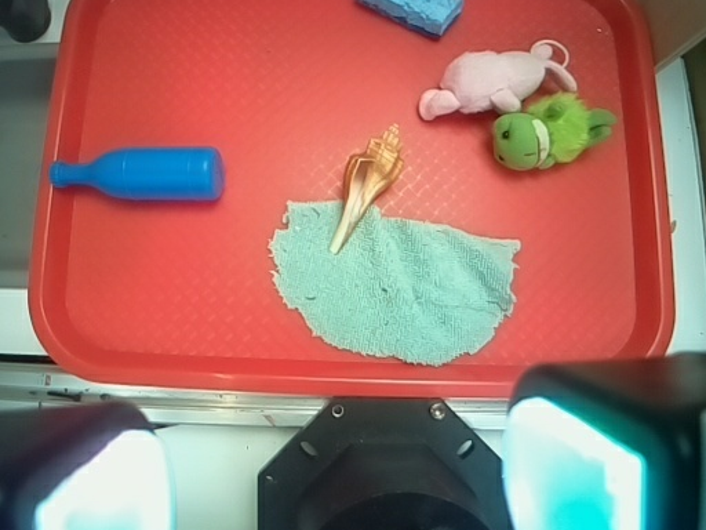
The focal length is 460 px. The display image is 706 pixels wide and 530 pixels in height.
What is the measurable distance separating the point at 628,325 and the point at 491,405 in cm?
10.4

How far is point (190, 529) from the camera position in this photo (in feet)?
0.915

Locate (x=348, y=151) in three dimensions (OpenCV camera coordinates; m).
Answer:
(-0.003, -0.074, 0.295)

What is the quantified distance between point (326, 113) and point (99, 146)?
0.154 meters

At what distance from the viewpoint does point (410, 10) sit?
0.946ft

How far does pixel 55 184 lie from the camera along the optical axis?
27.5 cm

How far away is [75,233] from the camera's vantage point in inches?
11.37

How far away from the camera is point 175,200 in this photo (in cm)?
29.1

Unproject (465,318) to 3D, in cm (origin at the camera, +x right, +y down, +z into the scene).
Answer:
(7.0, 3.3, 28.5)

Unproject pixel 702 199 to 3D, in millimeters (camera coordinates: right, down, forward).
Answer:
(240, -44, 300)

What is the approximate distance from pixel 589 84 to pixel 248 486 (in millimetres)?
345

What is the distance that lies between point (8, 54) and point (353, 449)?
35.9 cm

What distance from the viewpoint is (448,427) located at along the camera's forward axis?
0.272m

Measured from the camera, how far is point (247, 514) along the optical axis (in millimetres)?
281

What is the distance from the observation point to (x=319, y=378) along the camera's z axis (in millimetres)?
276

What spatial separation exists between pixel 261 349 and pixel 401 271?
10.1 cm

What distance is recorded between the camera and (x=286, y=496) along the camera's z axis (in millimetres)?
265

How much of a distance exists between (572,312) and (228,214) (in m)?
0.230
